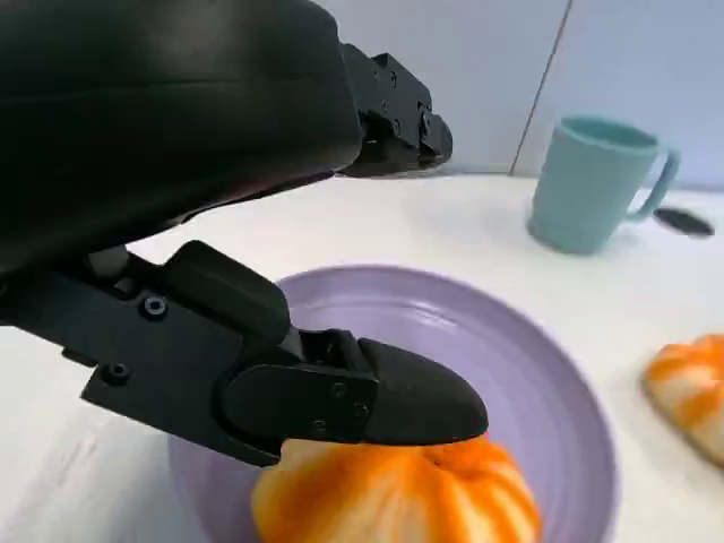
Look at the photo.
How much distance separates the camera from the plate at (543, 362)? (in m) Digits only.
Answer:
0.241
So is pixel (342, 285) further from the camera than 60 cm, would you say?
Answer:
No
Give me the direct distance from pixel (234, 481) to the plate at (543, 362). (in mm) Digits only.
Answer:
165
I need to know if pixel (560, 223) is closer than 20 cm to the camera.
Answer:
No
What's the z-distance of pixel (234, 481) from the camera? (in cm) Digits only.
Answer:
18.3
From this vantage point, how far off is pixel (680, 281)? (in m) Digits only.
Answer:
0.349
